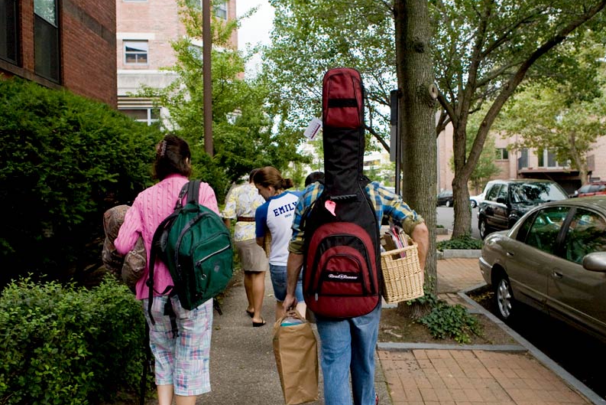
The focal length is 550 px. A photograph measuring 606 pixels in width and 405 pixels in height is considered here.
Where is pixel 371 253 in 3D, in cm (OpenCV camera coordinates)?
(37, 28, 294)

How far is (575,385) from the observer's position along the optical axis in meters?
4.45

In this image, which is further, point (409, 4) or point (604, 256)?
point (409, 4)

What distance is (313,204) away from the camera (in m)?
3.06

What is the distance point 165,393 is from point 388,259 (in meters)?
1.56

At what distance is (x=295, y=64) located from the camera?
18991 millimetres

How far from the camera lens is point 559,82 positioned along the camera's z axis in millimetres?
15897

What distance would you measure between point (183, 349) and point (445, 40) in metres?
14.3

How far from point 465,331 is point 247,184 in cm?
312

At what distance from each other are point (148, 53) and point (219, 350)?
2605 cm

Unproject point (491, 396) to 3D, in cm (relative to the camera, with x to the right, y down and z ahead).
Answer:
(149, 153, 424)

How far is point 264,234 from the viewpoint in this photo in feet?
17.9

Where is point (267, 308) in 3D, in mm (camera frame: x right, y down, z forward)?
(-467, 1419, 7299)

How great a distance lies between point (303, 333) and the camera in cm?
308

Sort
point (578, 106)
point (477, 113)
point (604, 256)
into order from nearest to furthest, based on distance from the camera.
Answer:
point (604, 256) < point (578, 106) < point (477, 113)

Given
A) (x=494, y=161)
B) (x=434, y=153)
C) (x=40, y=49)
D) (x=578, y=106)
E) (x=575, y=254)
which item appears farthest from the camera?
(x=494, y=161)

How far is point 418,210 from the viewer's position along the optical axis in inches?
243

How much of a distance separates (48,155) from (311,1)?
39.9ft

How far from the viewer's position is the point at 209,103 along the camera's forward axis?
1056cm

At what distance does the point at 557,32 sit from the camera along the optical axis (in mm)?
13094

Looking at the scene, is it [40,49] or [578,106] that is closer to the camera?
[40,49]

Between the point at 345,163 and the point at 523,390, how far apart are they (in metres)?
2.70
